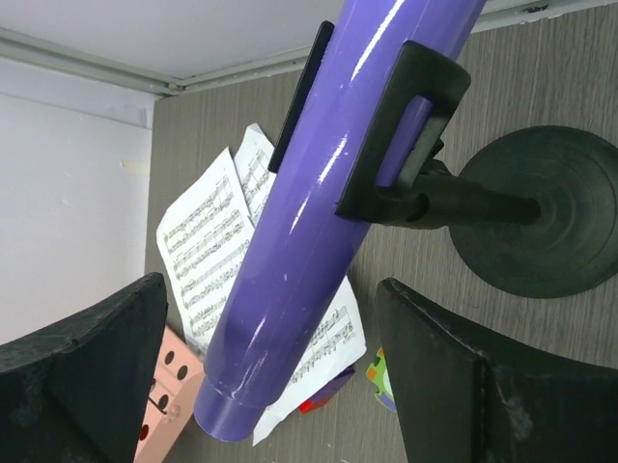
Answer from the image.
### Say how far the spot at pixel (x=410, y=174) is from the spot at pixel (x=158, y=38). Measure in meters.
My estimate is 0.458 m.

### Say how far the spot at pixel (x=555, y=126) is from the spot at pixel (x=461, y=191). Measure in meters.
My estimate is 0.146 m.

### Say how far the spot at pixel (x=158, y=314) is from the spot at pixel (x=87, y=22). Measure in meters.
My estimate is 0.449 m.

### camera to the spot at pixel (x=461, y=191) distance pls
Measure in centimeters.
It's 17.1 cm away.

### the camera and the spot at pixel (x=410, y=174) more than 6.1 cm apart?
Yep.

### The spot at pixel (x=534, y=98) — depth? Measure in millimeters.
I'd estimate 291 mm.

